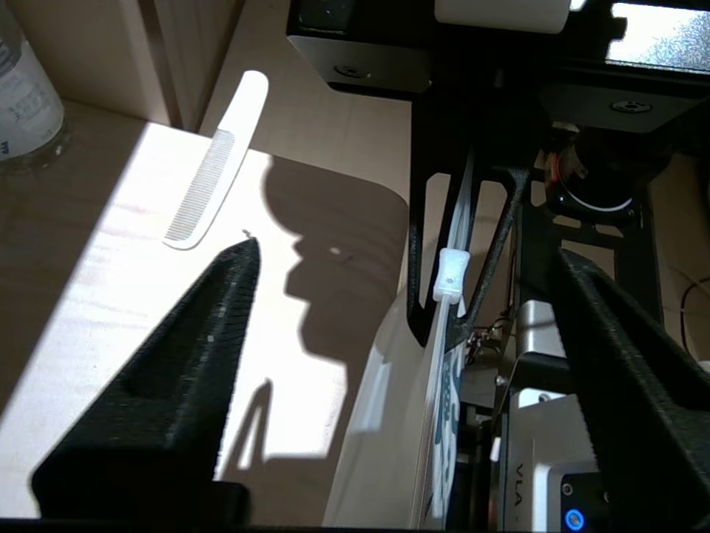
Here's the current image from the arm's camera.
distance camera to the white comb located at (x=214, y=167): 35.1 cm
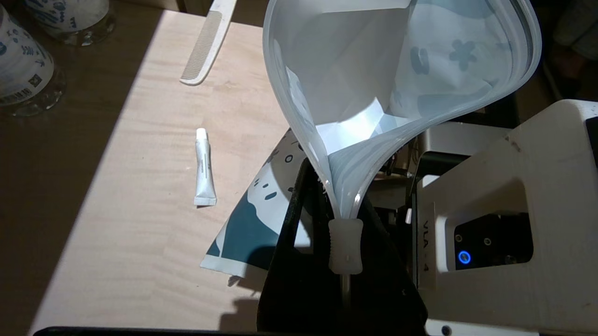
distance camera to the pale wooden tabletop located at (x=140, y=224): 25.8 cm
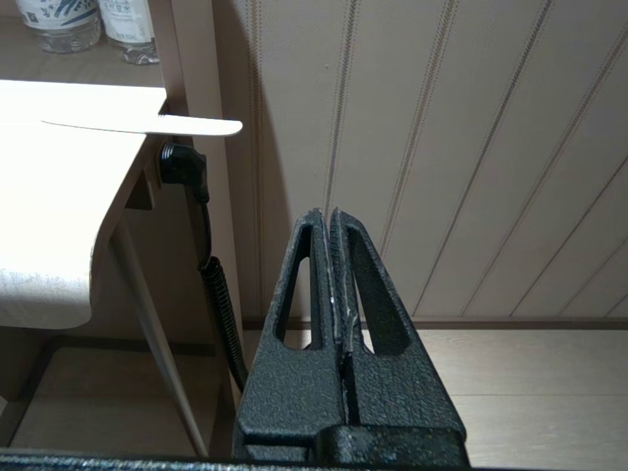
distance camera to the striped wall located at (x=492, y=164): 78.8 cm
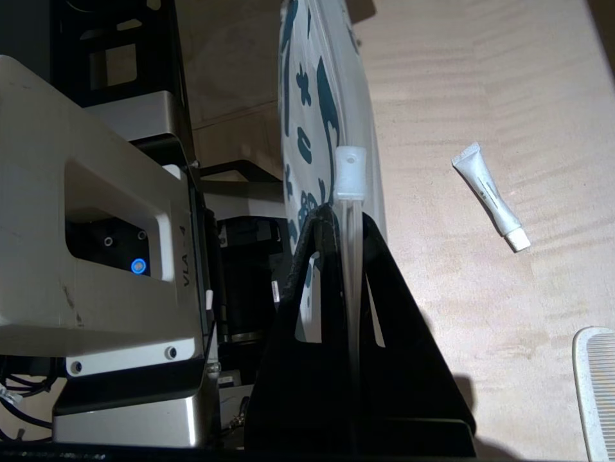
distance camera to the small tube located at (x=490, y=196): 25.7 cm
